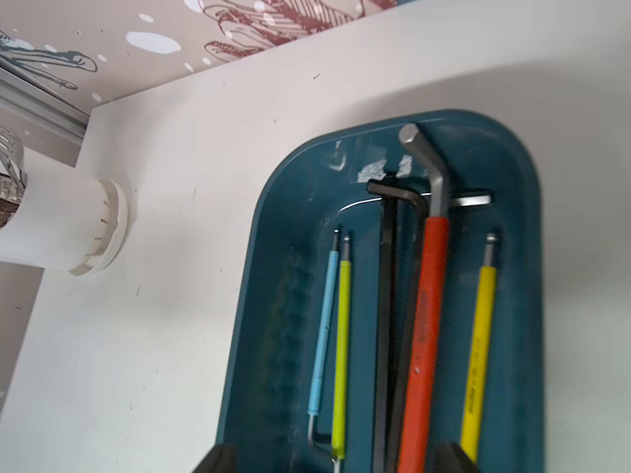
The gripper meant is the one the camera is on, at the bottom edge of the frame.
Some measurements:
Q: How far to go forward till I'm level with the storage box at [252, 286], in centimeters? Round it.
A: around 13cm
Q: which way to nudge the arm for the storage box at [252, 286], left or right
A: left
